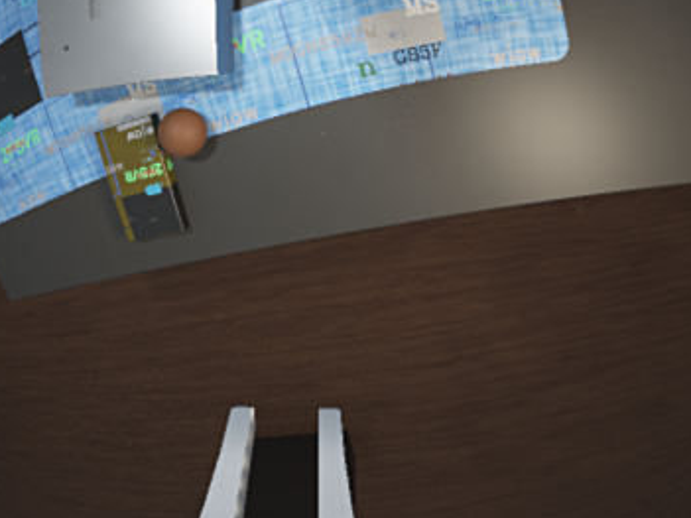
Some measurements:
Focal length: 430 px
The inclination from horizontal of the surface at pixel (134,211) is 0 degrees.
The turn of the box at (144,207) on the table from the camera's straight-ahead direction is 11 degrees.
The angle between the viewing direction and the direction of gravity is 26 degrees.
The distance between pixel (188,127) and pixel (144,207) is 8.4 cm.
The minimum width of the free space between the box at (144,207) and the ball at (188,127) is 0.5 cm.
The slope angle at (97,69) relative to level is 0 degrees.
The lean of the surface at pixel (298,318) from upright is 90 degrees.
